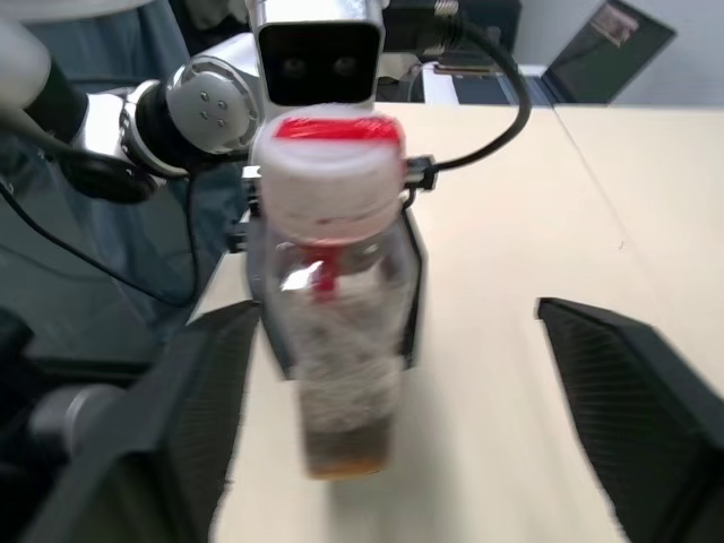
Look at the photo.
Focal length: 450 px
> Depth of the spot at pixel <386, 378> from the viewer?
I'd say 15.4 centimeters.
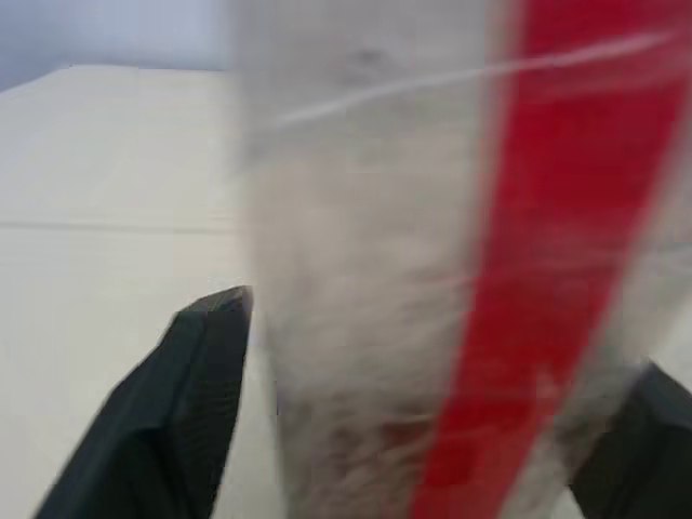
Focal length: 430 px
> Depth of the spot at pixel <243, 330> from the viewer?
I'd say 7.8 centimeters.
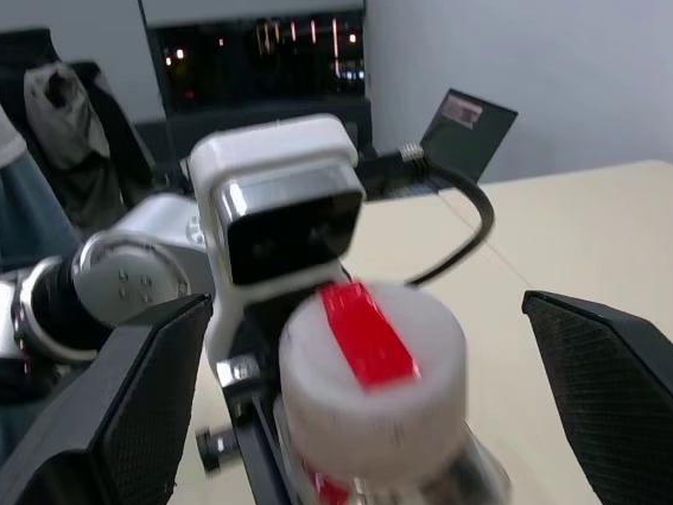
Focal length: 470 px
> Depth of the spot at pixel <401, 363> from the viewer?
I'd say 8.9 centimeters.
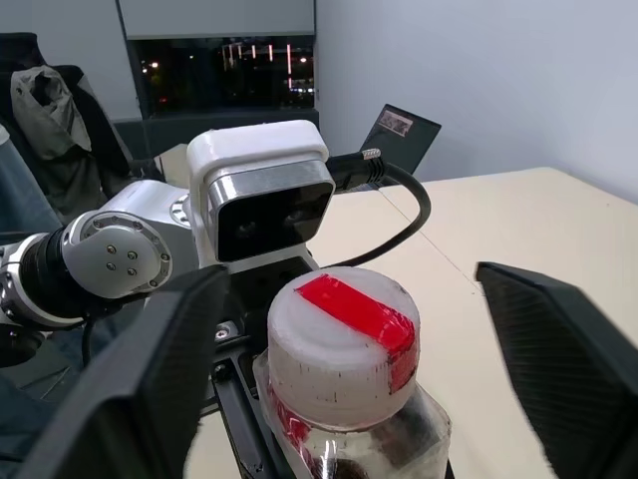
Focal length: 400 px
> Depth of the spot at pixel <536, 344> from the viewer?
I'd say 7.7 centimeters.
